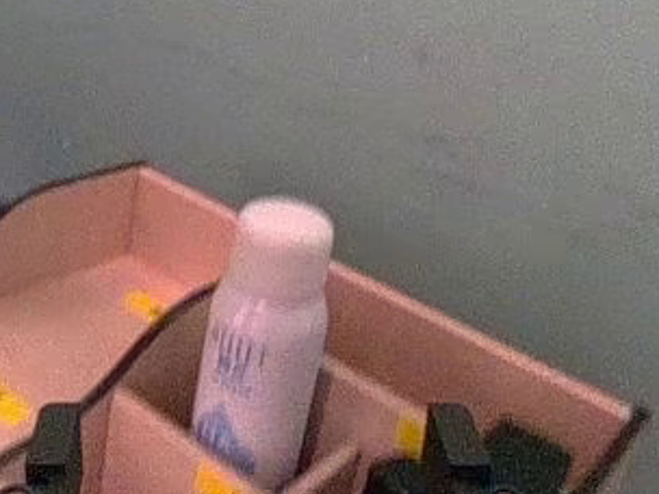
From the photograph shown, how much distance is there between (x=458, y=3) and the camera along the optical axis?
42.9cm

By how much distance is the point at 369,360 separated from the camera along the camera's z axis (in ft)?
1.317

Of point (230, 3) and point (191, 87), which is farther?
point (191, 87)

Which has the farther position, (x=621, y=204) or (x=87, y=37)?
(x=87, y=37)

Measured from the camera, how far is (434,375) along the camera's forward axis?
1.258 feet

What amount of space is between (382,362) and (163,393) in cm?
9.9

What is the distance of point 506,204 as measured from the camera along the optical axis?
0.449m

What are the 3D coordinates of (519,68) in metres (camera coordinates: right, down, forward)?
(0.091, -0.087, 0.423)

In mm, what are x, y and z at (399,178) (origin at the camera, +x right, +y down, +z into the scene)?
(38, -38, 478)

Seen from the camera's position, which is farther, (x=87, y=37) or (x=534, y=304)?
(x=87, y=37)

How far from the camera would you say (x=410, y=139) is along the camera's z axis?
46.7 cm

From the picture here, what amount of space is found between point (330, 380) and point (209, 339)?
5.7cm

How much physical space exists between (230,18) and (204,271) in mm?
163

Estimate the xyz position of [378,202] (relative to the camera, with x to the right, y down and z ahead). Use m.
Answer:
(0.026, -0.026, 0.491)

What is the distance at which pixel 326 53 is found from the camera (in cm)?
48.0

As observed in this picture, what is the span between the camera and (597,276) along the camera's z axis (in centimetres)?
43.5

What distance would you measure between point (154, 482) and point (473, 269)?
0.700 feet

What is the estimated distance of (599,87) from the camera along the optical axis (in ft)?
1.331

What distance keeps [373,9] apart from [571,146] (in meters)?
0.124

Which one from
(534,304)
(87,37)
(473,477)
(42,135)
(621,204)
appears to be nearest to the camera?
(473,477)

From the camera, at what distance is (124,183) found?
1.487 feet

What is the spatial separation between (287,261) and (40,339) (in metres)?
0.160

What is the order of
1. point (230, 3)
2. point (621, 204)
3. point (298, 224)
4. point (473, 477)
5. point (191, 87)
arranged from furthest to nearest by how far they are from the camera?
point (191, 87)
point (230, 3)
point (621, 204)
point (298, 224)
point (473, 477)
